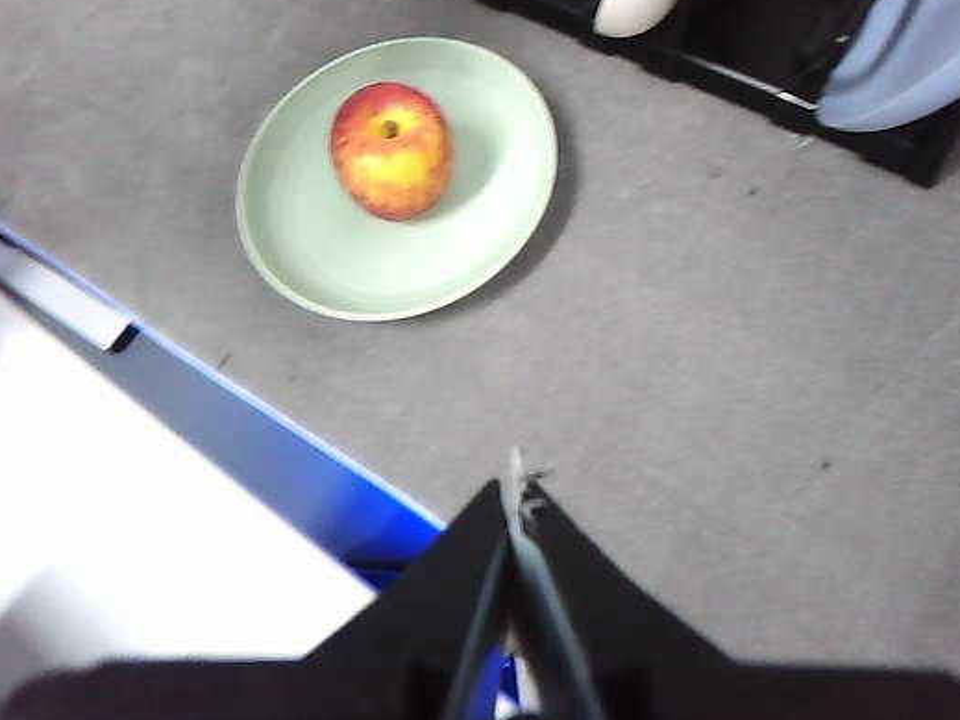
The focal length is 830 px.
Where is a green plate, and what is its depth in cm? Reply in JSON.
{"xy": [348, 263], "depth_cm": 50.8}
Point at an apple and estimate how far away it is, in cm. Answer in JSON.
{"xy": [391, 134], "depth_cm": 47.2}
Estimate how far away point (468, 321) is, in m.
0.488
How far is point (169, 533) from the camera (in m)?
0.465
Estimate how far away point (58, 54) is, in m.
0.622
